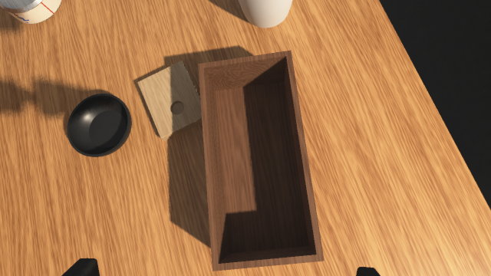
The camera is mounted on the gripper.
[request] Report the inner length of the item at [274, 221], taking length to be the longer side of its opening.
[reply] 0.208 meters
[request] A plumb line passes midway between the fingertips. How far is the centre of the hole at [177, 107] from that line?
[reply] 0.188 meters
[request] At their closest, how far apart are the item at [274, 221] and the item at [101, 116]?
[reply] 0.105 meters
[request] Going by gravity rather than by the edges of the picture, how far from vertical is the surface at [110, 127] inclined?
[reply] 90 deg
